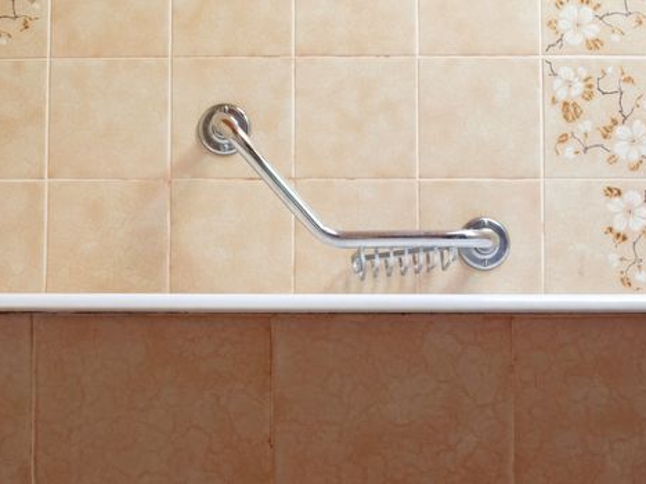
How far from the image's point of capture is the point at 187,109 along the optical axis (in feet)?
4.70

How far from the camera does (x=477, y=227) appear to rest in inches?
55.1

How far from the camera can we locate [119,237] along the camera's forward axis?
1.44 m

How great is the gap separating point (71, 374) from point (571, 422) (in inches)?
16.7

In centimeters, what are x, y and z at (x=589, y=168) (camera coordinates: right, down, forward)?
(47, -13, 140)

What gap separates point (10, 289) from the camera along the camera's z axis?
57.2 inches

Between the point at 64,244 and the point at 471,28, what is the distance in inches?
32.2

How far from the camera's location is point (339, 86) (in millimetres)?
1425

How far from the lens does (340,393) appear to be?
68 centimetres

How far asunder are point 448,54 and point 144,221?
24.3 inches

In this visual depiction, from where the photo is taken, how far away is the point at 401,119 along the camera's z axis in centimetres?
142

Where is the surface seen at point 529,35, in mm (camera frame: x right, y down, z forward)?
(366, -367, 1412)

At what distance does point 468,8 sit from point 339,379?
94cm

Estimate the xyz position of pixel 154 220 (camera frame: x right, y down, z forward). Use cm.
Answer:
(-30, -4, 144)

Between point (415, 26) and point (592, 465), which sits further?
point (415, 26)

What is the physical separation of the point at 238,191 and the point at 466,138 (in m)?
0.42

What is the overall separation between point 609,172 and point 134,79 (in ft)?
2.82

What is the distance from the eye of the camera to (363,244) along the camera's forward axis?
126 cm

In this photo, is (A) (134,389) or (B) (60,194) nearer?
(A) (134,389)

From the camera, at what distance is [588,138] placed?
1402mm

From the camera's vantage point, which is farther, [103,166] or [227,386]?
[103,166]
